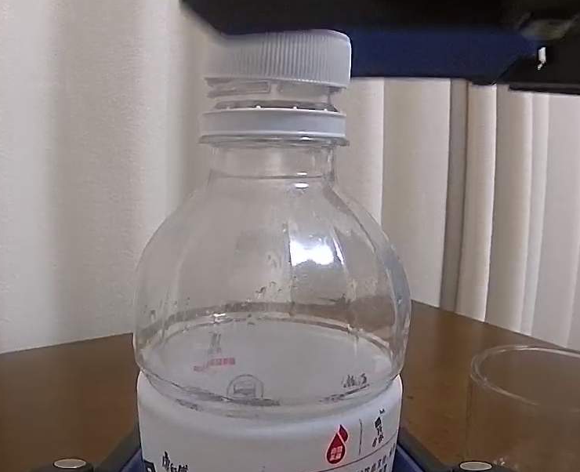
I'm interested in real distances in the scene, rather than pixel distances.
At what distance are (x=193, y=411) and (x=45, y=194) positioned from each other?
0.437 meters

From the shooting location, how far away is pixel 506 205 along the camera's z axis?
30.12 inches

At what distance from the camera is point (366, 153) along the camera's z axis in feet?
2.260

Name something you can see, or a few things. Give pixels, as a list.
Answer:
- clear water bottle [272,334]
- empty clear glass [554,412]

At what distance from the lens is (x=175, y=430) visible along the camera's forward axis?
11.4 centimetres

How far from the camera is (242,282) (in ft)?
0.365

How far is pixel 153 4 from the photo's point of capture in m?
0.530

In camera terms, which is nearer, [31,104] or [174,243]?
[174,243]

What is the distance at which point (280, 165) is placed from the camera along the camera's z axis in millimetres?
115

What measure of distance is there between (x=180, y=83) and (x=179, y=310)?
0.483m

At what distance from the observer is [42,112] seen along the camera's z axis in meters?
0.481

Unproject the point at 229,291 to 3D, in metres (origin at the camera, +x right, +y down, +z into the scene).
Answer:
(-0.011, 0.010, 0.111)

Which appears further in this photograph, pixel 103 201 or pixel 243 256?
pixel 103 201

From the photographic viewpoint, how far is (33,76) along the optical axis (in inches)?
18.56

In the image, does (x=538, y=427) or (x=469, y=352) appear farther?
(x=469, y=352)

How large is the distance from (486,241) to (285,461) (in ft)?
2.235

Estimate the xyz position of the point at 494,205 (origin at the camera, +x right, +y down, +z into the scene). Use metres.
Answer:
(0.276, -0.046, 0.770)

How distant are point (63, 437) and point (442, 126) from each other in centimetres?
59.9
